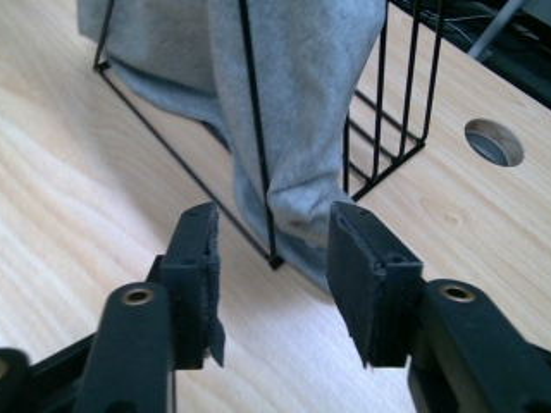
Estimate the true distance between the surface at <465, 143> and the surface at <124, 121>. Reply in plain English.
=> As the crow flies, the surface at <465, 143> to the surface at <124, 121> is 10.2 inches.
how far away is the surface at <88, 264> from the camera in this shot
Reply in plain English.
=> The estimated depth of the surface at <88, 264> from the camera is 7.4 inches.
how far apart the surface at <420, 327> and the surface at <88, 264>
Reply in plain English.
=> The surface at <420, 327> and the surface at <88, 264> are 6.8 inches apart.
